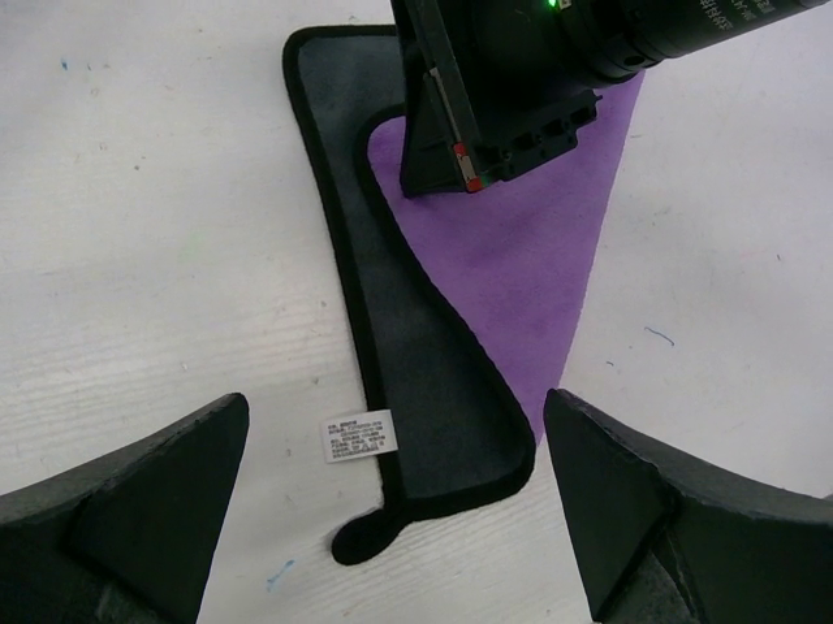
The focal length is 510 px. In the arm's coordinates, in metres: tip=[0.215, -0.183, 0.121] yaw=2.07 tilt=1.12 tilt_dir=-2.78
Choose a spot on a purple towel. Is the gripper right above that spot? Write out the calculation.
Purple towel: pixel (508, 250)
Where the gripper would land: (343, 420)
Offset right in the picture ≈ 0.094 m
Offset up in the picture ≈ 0.102 m
Picture right, in the arm's axes = (cos(yaw), sin(yaw)) = (cos(2.07), sin(2.07)) = (-0.479, 0.878)
Picture up, in the arm's axes = (-sin(yaw), cos(yaw)) = (-0.878, -0.479)
Move = offset right × picture right + offset up × picture up = 0.094 × (-0.479, 0.878) + 0.102 × (-0.878, -0.479) = (-0.135, 0.034) m
Target = tip + move = (0.215, -0.183) + (-0.135, 0.034) = (0.080, -0.149) m
Length of the move = √((-0.135)² + 0.034²) = 0.139 m
Lined up (within 0.02 m)? 0.139 ≥ 0.02, so no
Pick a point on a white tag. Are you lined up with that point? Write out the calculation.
White tag: pixel (366, 434)
Where the gripper would land: (343, 420)
Offset right in the picture ≈ 0.012 m
Offset up in the picture ≈ -0.007 m
Picture right, in the arm's axes = (cos(yaw), sin(yaw)) = (cos(2.07), sin(2.07)) = (-0.479, 0.878)
Picture up, in the arm's axes = (-sin(yaw), cos(yaw)) = (-0.878, -0.479)
Move = offset right × picture right + offset up × picture up = 0.012 × (-0.479, 0.878) + (-0.007) × (-0.878, -0.479) = (0.000, 0.014) m
Target = tip + move = (0.215, -0.183) + (0.000, 0.014) = (0.215, -0.169) m
Length of the move = √(0.000² + 0.014²) = 0.014 m
Lined up (within 0.02 m)? 0.014 < 0.02, so yes
